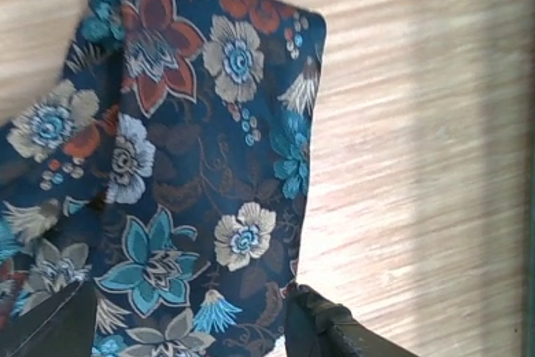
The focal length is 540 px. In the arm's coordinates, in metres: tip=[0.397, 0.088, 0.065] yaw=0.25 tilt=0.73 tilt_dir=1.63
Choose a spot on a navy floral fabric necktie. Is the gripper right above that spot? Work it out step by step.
Navy floral fabric necktie: pixel (150, 180)
Spot straight below the gripper: (172, 274)
Gap right in the picture ~ -0.007 m
Gap up in the picture ~ 0.032 m
Picture right, in the arm's axes = (cos(yaw), sin(yaw)) = (cos(0.25), sin(0.25)) = (0.969, 0.247)
Picture up, in the arm's axes = (-sin(yaw), cos(yaw)) = (-0.247, 0.969)
Move = gap right * picture right + gap up * picture up = -0.007 * (0.969, 0.247) + 0.032 * (-0.247, 0.969) = (-0.015, 0.029) m
Target = tip + move = (0.397, 0.088) + (-0.015, 0.029) = (0.382, 0.117) m
Distance to move = sqrt((-0.015)**2 + 0.029**2) = 0.033 m
Lined up (within 0.02 m)? 0.033 >= 0.02, so no
